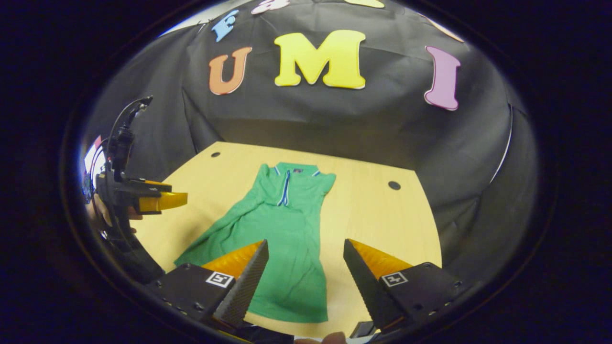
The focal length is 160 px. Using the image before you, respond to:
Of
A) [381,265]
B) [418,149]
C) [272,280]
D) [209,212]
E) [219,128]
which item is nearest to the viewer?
[381,265]

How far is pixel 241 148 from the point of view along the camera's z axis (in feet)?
2.453

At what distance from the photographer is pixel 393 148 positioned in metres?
0.558

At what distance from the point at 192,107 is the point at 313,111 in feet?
2.580

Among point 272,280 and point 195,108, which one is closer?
point 272,280

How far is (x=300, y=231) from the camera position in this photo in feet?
1.194

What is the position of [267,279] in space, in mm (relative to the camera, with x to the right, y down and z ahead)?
(-82, 248, 245)

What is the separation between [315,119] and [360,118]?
17.6 centimetres

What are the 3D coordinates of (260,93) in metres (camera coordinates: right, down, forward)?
(-0.199, -0.400, 0.542)

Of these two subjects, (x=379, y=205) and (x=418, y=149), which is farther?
(x=418, y=149)

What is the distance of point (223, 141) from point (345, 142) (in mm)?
703

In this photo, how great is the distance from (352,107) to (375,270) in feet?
1.807

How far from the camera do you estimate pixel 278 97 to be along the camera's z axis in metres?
0.538

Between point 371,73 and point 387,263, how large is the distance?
0.574 metres

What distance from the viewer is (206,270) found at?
0.064m

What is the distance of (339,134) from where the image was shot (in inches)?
22.97

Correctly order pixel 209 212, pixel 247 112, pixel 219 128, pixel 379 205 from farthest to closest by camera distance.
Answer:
pixel 219 128
pixel 247 112
pixel 379 205
pixel 209 212

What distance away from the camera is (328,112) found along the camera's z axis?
52.7cm

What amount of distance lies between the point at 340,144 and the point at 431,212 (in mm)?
478

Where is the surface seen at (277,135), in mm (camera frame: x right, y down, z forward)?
(-139, -212, 679)

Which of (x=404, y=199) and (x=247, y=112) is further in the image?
(x=247, y=112)

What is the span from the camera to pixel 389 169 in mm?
623

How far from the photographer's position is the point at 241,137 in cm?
74.5
